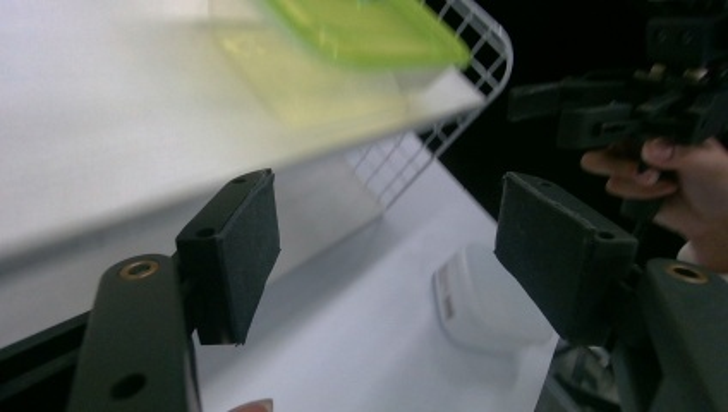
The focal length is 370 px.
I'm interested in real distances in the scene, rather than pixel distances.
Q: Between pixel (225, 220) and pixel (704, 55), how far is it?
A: Approximately 31.3 centimetres
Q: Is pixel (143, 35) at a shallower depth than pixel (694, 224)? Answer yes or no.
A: Yes
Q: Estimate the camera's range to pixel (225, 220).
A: Approximately 7.7 centimetres
